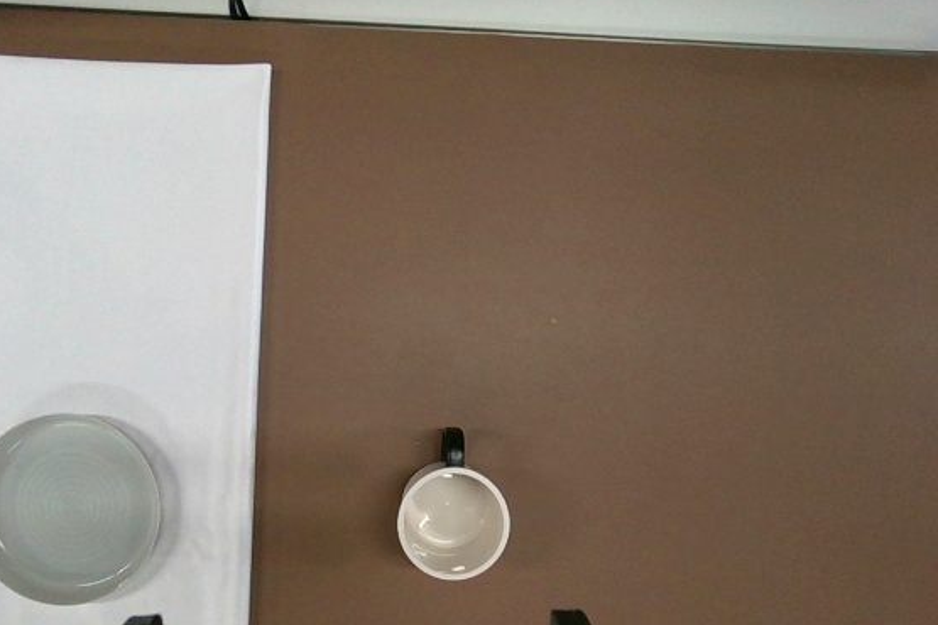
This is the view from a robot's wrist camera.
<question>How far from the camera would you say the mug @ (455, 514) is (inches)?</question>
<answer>24.6 in</answer>
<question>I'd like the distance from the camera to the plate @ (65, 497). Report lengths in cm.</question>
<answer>63.0 cm</answer>
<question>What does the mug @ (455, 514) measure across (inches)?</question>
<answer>3.9 in</answer>
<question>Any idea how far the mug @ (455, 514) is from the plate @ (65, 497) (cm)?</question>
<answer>37.8 cm</answer>
